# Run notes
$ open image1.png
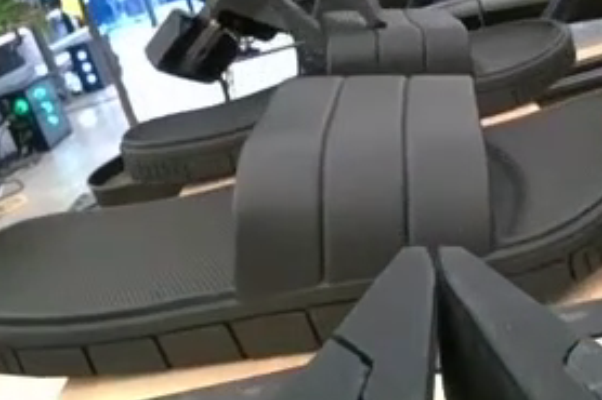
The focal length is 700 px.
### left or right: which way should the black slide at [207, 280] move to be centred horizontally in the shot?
Right

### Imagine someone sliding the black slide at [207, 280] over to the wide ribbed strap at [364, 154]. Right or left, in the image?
Right

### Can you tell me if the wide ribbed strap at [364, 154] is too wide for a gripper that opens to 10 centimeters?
No

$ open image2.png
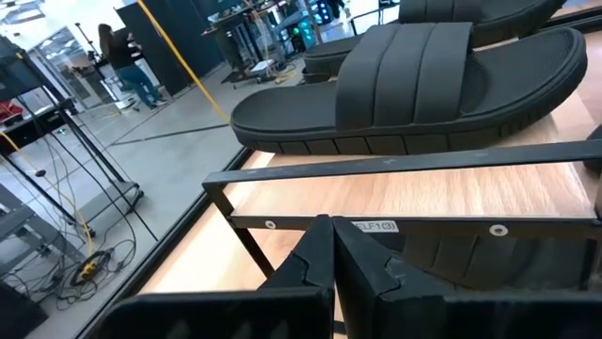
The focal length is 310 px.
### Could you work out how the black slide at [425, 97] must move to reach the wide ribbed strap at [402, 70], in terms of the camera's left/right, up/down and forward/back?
Left by 1.1 centimeters, up by 1.8 centimeters, forward by 0.7 centimeters

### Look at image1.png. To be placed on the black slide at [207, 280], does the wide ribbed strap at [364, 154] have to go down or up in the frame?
Down

